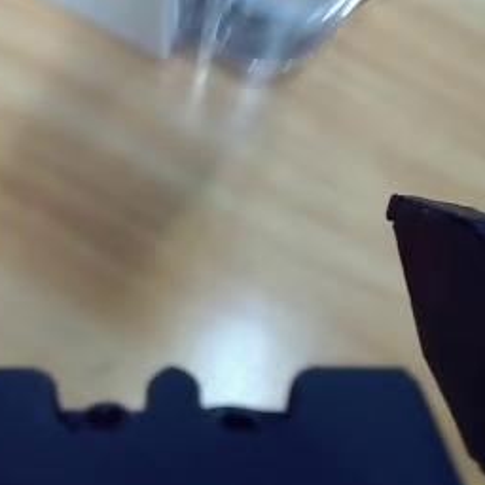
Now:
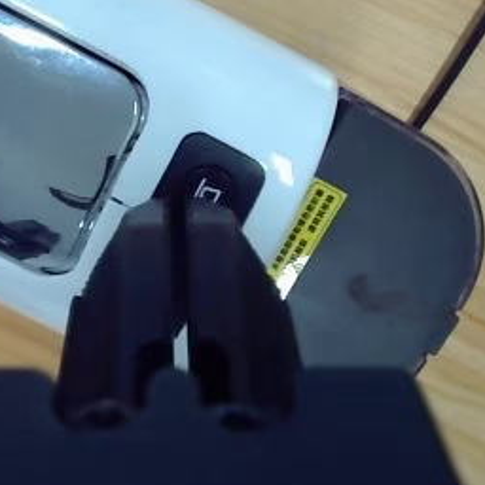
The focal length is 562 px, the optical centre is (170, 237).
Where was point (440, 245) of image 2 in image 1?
out of view
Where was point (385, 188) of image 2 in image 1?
out of view
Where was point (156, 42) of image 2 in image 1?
out of view
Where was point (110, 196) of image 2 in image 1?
out of view
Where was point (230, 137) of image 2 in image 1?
out of view
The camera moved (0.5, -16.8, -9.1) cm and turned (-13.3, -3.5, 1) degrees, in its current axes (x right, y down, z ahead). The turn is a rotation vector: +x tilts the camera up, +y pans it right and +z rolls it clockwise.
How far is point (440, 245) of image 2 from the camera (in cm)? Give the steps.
Match in image 1: out of view, so can't triangulate
Depth ≈ 17.3 cm
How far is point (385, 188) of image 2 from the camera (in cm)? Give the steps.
Match in image 1: out of view, so can't triangulate
Depth ≈ 17.0 cm
